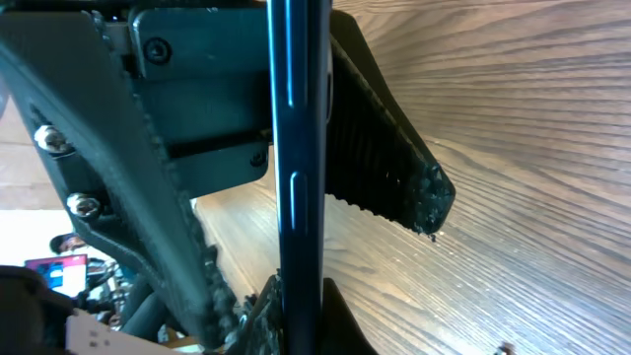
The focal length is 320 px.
If you stretched a string from point (374, 273) straight to point (538, 184), how long would it be (cm)? Round it.
=> 20 centimeters
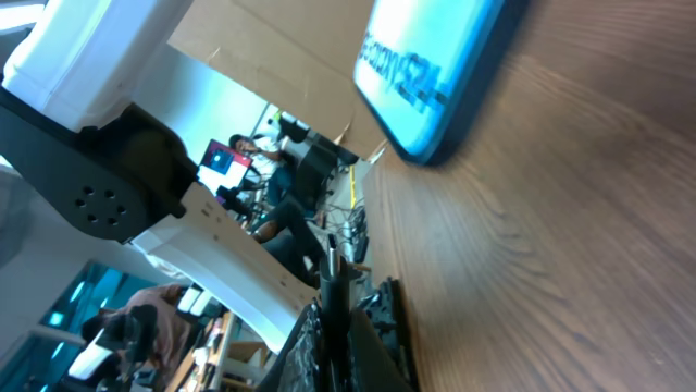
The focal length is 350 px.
If you stretched a string from point (28, 245) straight to point (24, 271), how long would it be (cm)? Round it.
=> 31 centimeters
